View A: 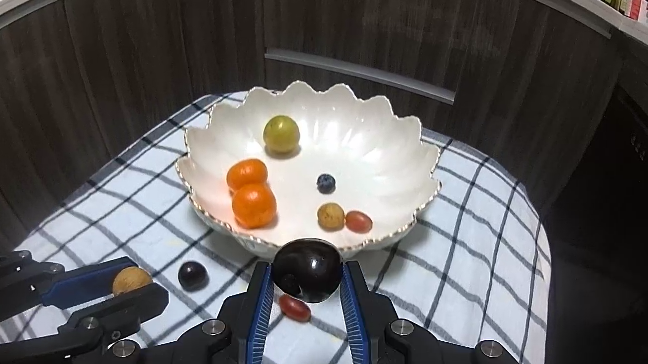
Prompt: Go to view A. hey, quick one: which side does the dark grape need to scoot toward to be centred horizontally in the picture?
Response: right

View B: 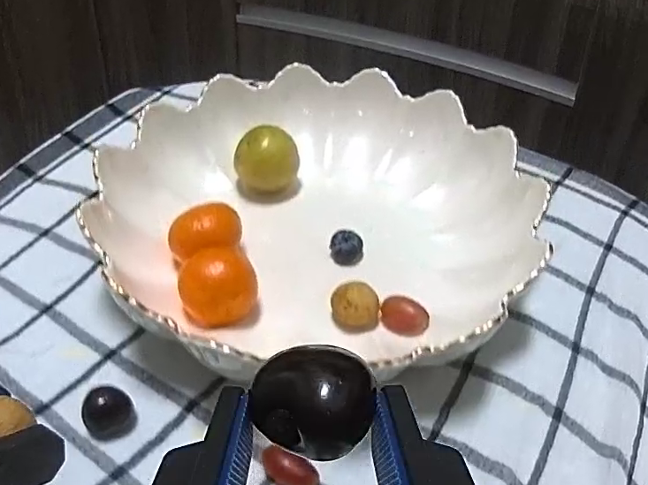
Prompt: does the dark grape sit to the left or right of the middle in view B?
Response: left

